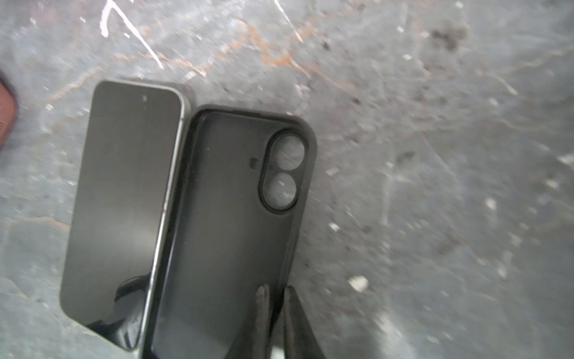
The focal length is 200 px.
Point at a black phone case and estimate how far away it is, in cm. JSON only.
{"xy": [232, 238], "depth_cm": 11.0}
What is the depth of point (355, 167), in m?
0.098
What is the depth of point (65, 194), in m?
0.140
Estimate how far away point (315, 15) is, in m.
0.105
